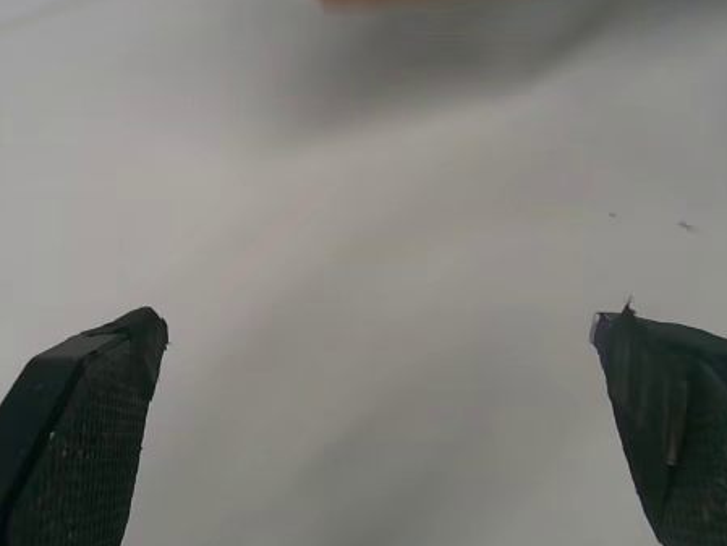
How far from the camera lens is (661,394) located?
8.3cm

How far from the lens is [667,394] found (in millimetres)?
81

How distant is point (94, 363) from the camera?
7.4 centimetres

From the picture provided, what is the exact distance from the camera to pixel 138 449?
0.089m

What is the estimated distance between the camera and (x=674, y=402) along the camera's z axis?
0.080 m

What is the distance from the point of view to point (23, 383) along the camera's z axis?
0.225ft

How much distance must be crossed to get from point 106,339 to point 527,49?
0.239 meters

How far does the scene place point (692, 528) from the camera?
77 millimetres

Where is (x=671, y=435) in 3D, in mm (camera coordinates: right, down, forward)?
(38, 20, 81)

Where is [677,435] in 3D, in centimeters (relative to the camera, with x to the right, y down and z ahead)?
(3.8, 2.0, 8.0)

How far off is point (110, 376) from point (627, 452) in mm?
72

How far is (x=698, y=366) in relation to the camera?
0.076 metres

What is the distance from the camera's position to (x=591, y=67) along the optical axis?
277 millimetres

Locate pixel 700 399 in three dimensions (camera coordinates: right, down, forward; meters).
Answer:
(0.039, 0.015, 0.076)
